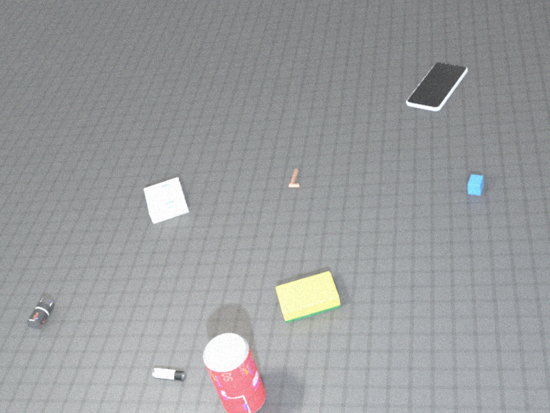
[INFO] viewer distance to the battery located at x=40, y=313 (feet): 4.4
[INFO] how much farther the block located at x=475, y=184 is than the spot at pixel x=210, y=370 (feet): 0.9
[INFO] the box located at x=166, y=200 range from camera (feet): 4.9
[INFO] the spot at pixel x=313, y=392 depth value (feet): 3.8
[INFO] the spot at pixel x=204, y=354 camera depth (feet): 3.6
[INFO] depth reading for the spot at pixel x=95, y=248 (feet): 4.8
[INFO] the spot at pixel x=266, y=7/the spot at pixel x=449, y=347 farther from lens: spot at pixel x=266, y=7
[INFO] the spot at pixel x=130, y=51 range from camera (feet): 6.6
